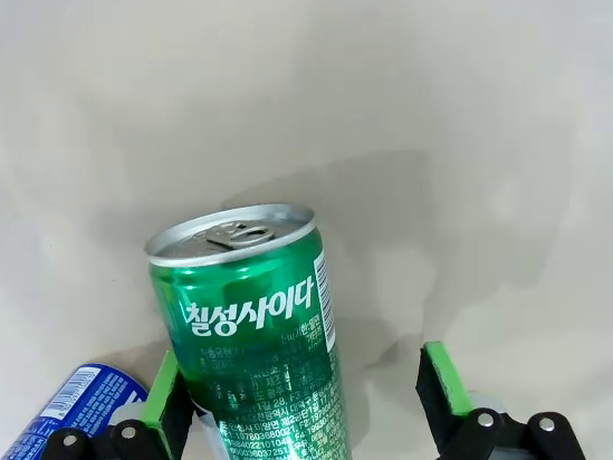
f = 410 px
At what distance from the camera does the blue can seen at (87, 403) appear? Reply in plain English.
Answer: The distance between the camera and the blue can seen at (87, 403) comes out to 0.140 meters.
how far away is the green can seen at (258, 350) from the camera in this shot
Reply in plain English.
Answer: The image puts the green can seen at (258, 350) at a depth of 0.101 meters.
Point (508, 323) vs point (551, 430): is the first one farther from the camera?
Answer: Yes.
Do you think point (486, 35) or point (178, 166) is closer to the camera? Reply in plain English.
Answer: Of point (486, 35) and point (178, 166), the lower depth value goes to point (486, 35).
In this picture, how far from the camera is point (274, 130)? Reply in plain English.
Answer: From the look of it, point (274, 130) is 0.130 meters from the camera.
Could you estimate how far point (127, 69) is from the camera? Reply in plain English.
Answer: The distance between the lens and point (127, 69) is 0.127 meters.
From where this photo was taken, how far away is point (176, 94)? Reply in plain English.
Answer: From where the picture was taken, point (176, 94) is about 0.129 meters away.
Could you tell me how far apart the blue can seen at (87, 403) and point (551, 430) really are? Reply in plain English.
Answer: Between the blue can seen at (87, 403) and point (551, 430), the distance is 0.166 meters.
